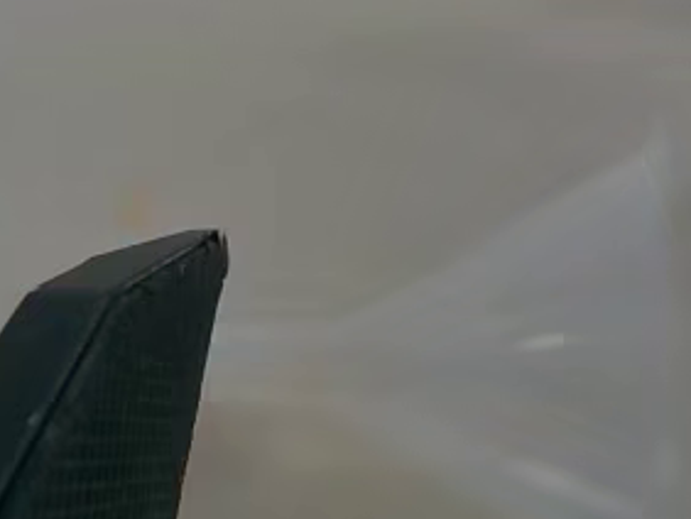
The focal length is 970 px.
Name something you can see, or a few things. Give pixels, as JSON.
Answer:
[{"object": "clear funnel", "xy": [510, 402]}]

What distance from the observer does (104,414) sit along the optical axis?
0.073m

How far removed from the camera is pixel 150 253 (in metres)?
0.092

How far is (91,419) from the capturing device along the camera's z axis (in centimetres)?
7.1

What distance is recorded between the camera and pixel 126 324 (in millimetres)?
77

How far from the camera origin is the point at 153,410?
0.272ft

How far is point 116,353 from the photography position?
0.245ft

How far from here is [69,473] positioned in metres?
0.068
